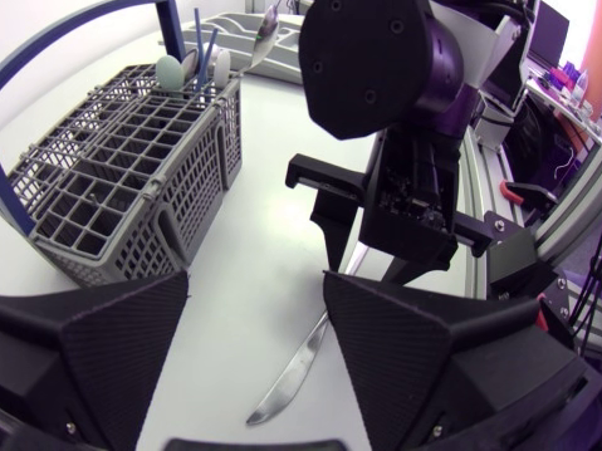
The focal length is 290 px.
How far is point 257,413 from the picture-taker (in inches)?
7.31

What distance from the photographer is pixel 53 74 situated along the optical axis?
0.424 metres

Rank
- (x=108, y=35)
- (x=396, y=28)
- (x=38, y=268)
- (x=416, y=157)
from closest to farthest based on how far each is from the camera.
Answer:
1. (x=396, y=28)
2. (x=416, y=157)
3. (x=38, y=268)
4. (x=108, y=35)

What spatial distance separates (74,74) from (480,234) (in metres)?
0.842

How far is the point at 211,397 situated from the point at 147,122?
22.1 centimetres

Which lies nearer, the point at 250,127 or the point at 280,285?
the point at 280,285

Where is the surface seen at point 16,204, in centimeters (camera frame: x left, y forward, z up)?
(15.8, 10.0, 0.8)

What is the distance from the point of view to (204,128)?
195mm

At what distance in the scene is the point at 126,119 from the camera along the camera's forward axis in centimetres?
18.0

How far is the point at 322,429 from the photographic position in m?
0.184

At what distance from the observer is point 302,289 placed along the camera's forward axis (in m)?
0.254

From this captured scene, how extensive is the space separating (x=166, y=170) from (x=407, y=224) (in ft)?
0.451

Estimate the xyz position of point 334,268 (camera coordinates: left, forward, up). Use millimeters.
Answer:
(-29, 238, -36)

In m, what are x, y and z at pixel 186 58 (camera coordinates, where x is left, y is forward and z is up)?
(0.101, 0.215, 0.155)

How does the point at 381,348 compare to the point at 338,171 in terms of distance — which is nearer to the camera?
the point at 381,348

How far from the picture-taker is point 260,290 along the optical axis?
0.810 feet

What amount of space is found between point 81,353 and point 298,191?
0.292 m

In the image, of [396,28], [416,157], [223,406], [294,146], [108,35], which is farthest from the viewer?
[108,35]

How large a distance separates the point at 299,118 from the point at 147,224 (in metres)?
0.308

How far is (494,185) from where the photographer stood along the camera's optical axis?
322mm

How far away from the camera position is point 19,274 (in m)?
0.198

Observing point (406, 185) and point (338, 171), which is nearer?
point (406, 185)

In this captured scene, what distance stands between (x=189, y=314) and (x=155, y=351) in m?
0.163
